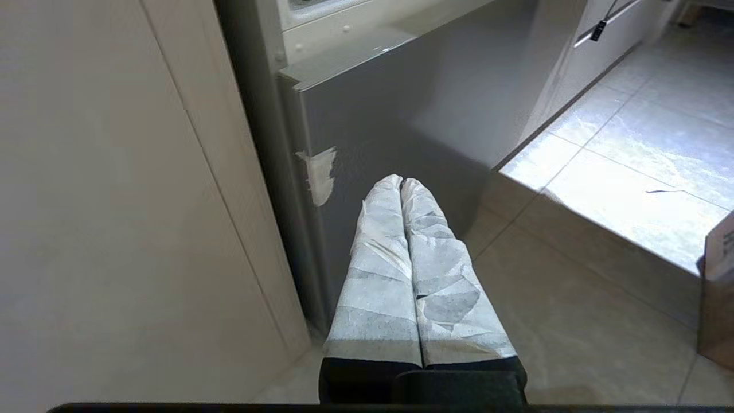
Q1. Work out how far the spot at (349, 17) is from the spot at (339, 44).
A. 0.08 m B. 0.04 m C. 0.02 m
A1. B

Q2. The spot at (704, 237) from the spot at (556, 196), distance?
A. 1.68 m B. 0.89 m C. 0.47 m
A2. C

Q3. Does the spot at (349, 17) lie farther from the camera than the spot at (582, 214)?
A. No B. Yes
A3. A

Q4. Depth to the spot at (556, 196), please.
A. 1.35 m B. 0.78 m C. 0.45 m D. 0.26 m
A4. A

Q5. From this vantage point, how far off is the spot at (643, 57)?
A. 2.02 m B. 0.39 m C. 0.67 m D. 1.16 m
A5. A

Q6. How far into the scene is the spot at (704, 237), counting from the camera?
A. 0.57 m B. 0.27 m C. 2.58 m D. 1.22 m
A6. D

